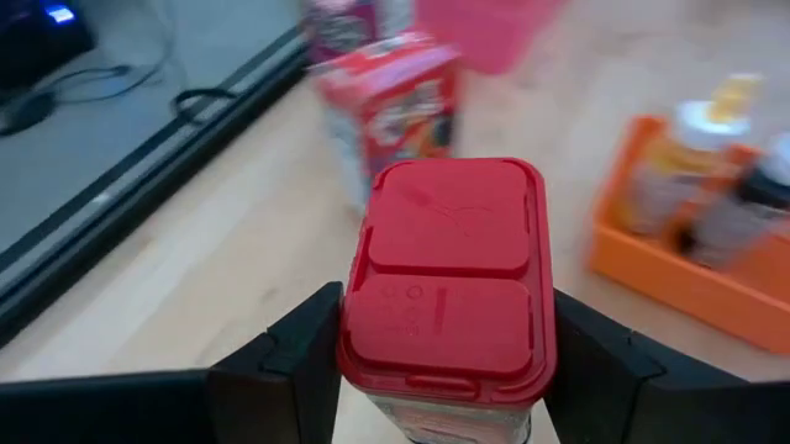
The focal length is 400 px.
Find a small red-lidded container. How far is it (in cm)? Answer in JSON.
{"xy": [448, 341], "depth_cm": 8.0}
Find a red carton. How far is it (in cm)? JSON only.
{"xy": [388, 85], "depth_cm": 20.1}
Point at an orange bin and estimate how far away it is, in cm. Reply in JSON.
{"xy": [736, 296], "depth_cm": 21.0}
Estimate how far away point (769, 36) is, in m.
0.416
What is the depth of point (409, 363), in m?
0.079
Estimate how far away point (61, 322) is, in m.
0.264
